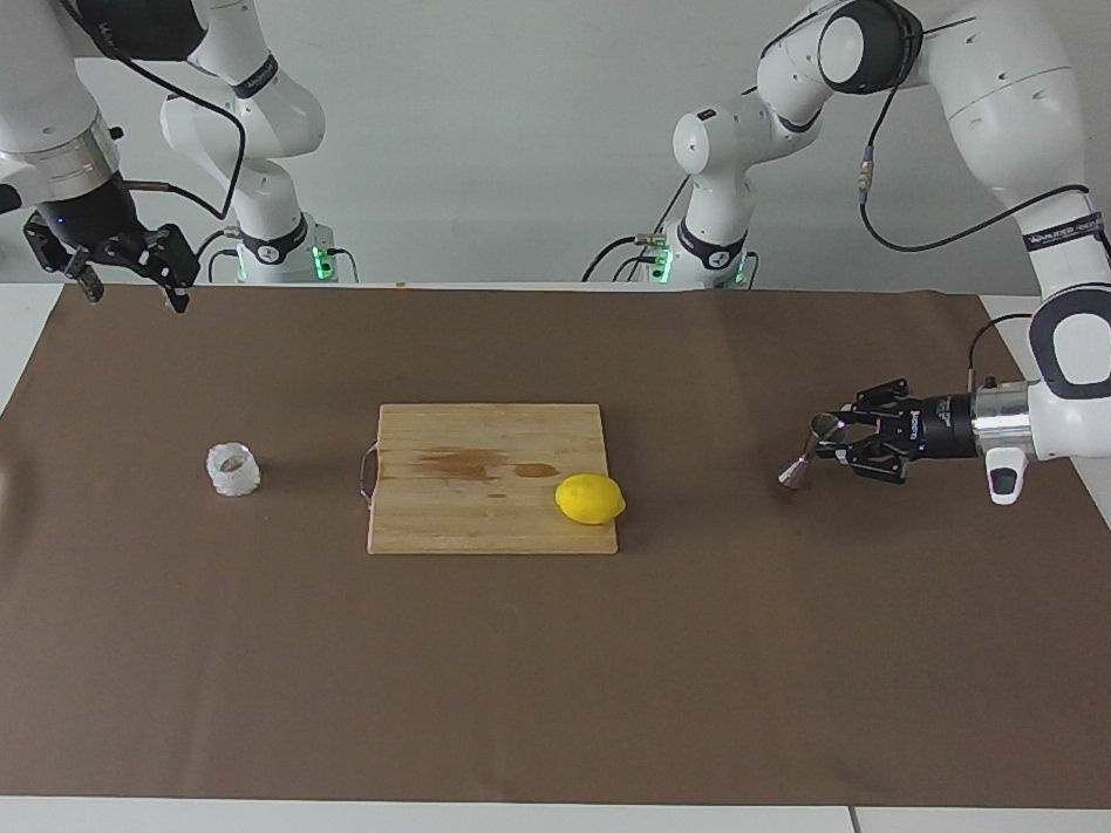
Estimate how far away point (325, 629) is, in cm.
89.6
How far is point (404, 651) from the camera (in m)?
0.88
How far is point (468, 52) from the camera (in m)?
1.55
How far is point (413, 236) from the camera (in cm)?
194.3
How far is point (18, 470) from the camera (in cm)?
101.7
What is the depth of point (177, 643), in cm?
88.0
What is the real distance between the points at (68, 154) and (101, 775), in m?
0.65
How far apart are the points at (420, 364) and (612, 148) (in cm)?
92.3
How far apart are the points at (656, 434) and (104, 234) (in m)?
0.77
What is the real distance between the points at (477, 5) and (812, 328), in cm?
93.3
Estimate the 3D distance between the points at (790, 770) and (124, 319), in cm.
116.4
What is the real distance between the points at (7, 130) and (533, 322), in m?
0.81
